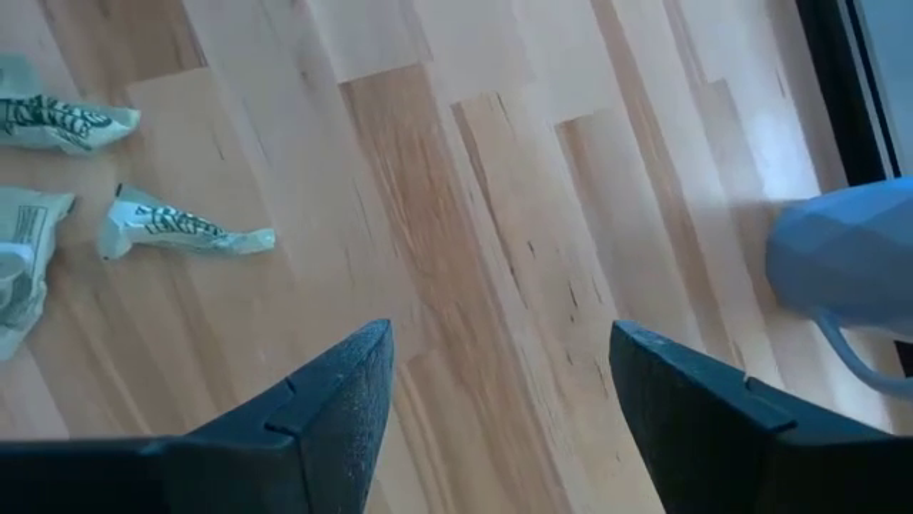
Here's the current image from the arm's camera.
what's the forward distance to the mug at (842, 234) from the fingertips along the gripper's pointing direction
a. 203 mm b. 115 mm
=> b
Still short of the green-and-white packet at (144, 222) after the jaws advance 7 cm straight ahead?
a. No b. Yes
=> a
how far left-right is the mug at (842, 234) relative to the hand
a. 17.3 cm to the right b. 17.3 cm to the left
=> a
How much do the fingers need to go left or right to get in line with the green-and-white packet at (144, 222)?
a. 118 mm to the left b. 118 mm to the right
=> a
